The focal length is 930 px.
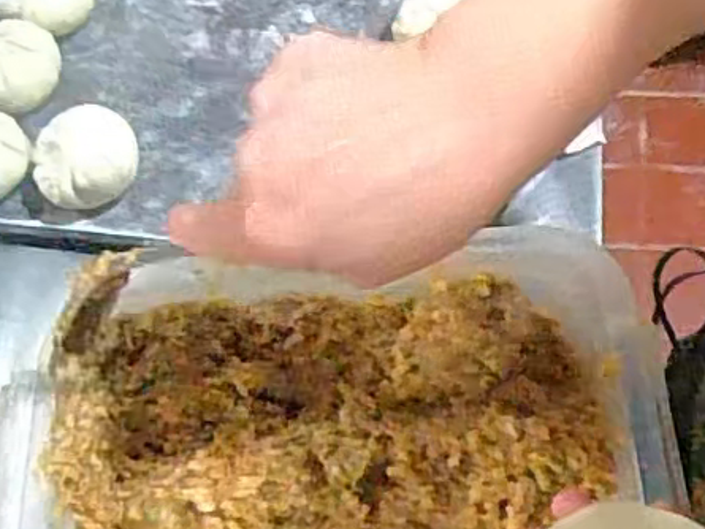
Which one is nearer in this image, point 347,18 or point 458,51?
point 458,51

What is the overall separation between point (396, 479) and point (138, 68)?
40.0 centimetres

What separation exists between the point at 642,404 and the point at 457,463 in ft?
0.284

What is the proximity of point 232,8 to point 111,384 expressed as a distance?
0.349m

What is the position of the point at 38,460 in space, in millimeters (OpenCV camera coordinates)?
(-138, 87, 420)

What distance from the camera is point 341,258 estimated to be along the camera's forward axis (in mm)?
306

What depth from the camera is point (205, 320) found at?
45.2 cm

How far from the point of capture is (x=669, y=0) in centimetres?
29.1

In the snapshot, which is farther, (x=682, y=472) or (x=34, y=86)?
(x=34, y=86)

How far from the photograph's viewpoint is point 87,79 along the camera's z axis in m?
0.680

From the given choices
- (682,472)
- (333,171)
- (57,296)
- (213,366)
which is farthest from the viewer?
(57,296)

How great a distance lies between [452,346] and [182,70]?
35.1 cm

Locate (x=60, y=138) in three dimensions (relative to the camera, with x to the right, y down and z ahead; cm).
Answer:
(-18.3, -8.0, 59.6)

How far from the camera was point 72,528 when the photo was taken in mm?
433

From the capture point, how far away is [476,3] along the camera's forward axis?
30.4 centimetres

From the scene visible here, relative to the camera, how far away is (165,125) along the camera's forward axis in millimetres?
657

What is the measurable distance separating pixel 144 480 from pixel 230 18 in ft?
1.230

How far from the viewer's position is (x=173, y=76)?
0.674 metres

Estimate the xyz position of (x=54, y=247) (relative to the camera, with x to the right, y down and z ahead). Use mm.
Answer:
(-197, -11, 628)

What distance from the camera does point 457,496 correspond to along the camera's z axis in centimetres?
41.2

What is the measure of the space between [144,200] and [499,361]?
311 mm

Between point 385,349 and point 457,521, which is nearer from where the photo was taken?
point 457,521

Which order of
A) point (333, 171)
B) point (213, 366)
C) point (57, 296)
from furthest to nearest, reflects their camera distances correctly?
point (57, 296), point (213, 366), point (333, 171)
